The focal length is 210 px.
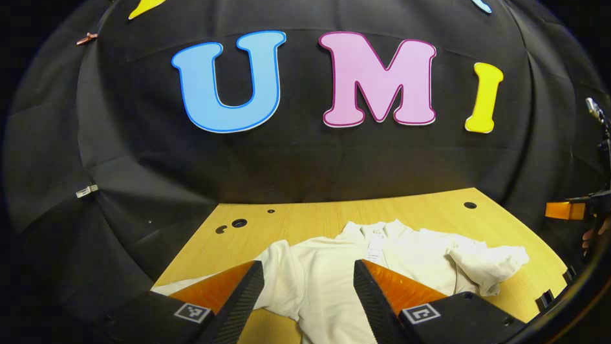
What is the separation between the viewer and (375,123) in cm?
54.8

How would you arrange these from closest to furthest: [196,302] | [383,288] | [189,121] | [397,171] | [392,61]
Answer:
[196,302], [383,288], [392,61], [189,121], [397,171]

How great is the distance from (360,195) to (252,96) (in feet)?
1.664

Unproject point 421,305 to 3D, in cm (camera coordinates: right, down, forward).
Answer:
(5.7, 7.6, 7.0)

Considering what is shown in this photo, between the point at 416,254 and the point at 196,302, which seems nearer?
the point at 196,302

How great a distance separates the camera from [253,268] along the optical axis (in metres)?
0.136

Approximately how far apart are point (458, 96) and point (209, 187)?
3.058 ft

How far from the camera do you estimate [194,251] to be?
530mm

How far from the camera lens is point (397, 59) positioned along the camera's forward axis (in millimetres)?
435

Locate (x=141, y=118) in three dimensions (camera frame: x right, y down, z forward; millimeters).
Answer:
(-575, -212, 535)

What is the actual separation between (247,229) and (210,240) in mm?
134

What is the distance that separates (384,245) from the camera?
1.581ft

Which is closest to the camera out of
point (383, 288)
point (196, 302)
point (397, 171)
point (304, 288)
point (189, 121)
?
point (196, 302)

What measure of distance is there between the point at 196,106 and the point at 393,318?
0.655 m

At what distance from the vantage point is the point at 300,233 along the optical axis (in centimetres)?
59.7

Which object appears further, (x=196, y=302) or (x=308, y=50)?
(x=308, y=50)

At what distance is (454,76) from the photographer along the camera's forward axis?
44.3cm

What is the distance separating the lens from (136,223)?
0.586m

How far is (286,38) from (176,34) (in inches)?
14.06

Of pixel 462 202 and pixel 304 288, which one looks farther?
pixel 462 202

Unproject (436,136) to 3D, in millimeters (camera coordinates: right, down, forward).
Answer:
(419, -129, 557)

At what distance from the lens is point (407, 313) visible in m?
0.065

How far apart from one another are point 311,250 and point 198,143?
1.643 ft
